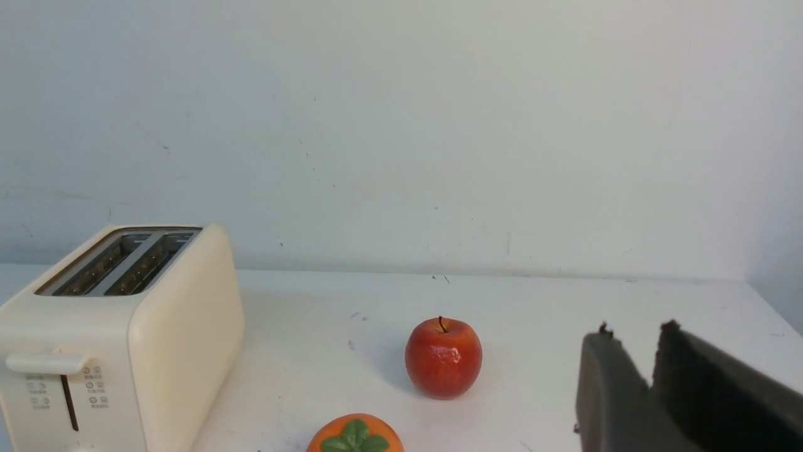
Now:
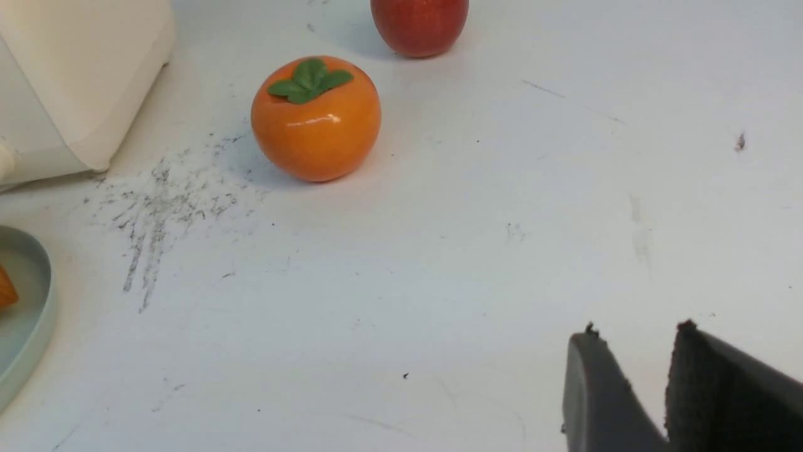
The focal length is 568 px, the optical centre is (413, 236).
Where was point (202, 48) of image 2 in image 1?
[260, 350]
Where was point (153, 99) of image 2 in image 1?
[214, 400]
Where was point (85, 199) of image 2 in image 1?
out of view
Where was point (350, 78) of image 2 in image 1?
[386, 445]
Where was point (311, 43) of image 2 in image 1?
[350, 362]
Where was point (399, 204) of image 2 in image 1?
out of view
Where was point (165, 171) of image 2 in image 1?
out of view
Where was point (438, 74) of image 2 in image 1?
[452, 419]
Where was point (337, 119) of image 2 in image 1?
out of view
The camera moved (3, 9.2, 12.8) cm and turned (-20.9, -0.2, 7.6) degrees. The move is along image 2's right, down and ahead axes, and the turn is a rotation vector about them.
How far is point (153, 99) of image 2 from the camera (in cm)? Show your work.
Same point in image 1: (214, 400)
Lens distortion: small
Corrected for the turn = (214, 400) rotated by (20.9, 0.2, -7.6) degrees = (234, 212)
Shift in y = 212 - 99 = 113 px
Pixels from centre = 212 - 236 = -24 px
Depth = (focal length · move down - pixels from centre · move ahead) / shift = (568 · 9.2 - (-24) · 12.8) / 113 = (5225.6 - (-307.2)) / 113 = 5532.8 / 113 = 49.0 cm
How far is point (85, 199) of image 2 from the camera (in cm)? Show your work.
Same point in image 1: out of view, so can't triangulate
Estimated depth ≈ 39.9 cm
